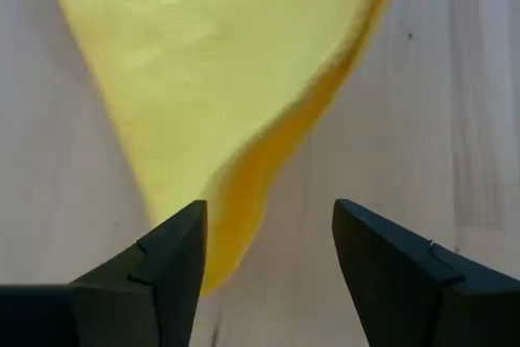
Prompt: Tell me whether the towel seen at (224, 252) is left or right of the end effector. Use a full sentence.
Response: Horizontally, the towel seen at (224, 252) is offset from the gripper to the left.

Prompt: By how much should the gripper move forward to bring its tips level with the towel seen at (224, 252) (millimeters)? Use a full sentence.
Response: Only counting the approach direction, the towel seen at (224, 252) is forward of the fingertip plane by 66 millimeters.

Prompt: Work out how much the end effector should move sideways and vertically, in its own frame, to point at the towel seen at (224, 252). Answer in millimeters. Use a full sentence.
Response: In the end effector's frame, pointing the fingers straight at the towel seen at (224, 252) calls for a shift of 17 millimeters to the left and 59 millimeters down.

